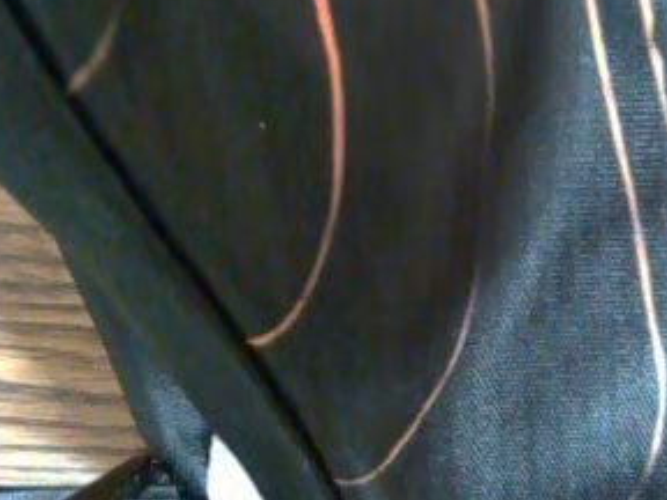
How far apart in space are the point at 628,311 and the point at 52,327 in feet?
0.21

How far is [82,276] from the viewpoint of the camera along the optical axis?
0.09 meters

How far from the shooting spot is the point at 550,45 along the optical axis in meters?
0.05

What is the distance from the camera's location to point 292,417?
60 mm

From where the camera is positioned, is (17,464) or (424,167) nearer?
(424,167)

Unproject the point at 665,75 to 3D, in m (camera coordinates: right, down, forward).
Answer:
(0.025, -0.013, 0.053)

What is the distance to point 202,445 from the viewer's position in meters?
0.10

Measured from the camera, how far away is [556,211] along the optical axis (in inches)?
2.26

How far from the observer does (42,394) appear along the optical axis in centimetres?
9.5

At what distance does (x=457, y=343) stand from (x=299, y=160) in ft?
0.06

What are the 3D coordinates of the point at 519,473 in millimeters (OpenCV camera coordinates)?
(16, 19, 64)

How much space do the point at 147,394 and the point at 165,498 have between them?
0.050 feet

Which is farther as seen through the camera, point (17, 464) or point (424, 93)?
point (17, 464)

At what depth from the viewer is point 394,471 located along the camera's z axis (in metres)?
0.06

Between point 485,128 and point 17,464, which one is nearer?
point 485,128

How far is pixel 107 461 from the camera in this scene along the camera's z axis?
9.9cm

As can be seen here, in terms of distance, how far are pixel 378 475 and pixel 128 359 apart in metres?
0.04

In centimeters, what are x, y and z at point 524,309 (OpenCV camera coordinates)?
(1.6, 0.5, 6.0)

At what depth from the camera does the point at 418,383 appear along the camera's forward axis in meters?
0.06

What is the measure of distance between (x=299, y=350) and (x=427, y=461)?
0.02 m

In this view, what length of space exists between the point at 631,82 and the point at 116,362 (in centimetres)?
6.6
